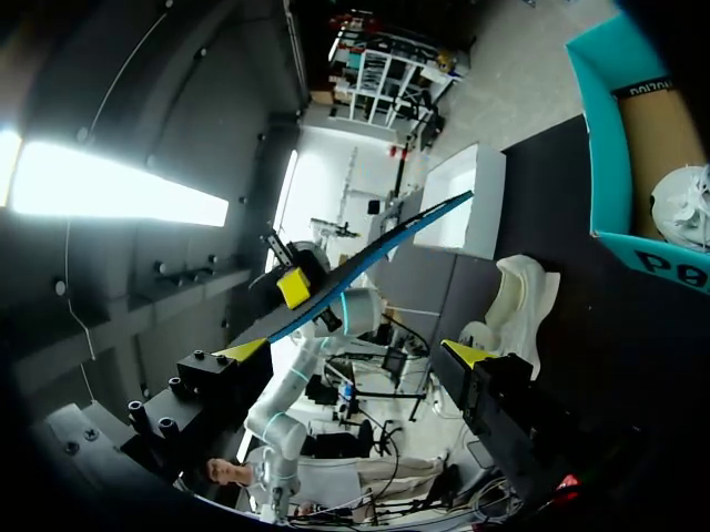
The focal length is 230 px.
Between the spot at (358, 121) and the white shoe @ (513, 303), the lens is nearest to the white shoe @ (513, 303).
The range from the camera to the spot at (191, 243) is 3.00 meters.
distance from the white shoe @ (513, 303) to the spot at (199, 183) is roughly 3.90 meters
From where the picture was taken, the spot at (401, 381) is about 2.01 meters away.
From the lens, the spot at (433, 341) is about 0.75 meters away.
The image puts the spot at (199, 183) at a depth of 2.86 meters.
Relative to the camera, the spot at (486, 134) sits at a depth of 1.87 meters.
